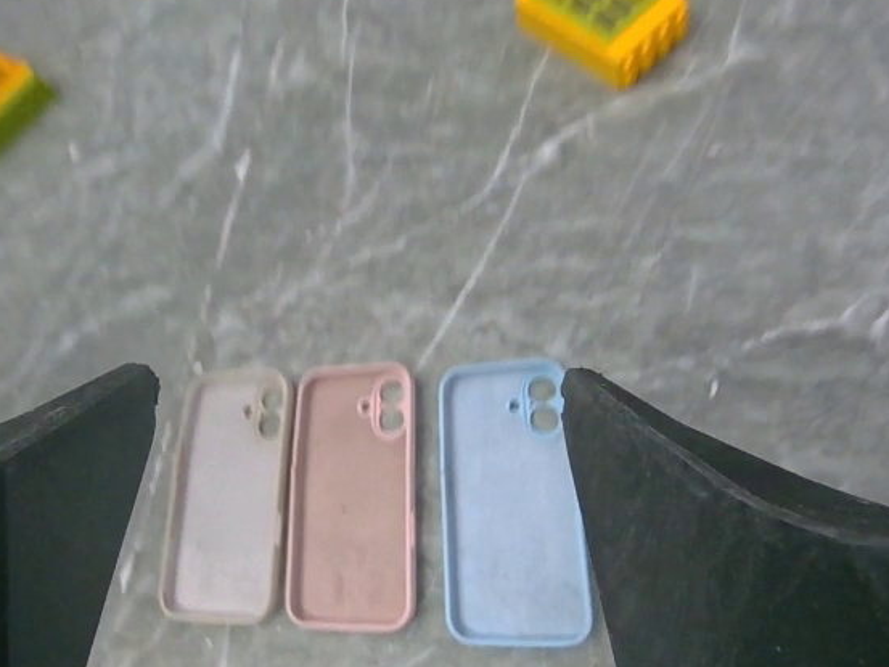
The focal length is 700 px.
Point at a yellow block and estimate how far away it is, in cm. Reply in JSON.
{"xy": [600, 8], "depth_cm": 46.2}
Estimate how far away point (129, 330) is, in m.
0.519
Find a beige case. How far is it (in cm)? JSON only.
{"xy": [225, 499], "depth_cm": 44.0}
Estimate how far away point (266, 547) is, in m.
0.421
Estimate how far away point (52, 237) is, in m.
0.579
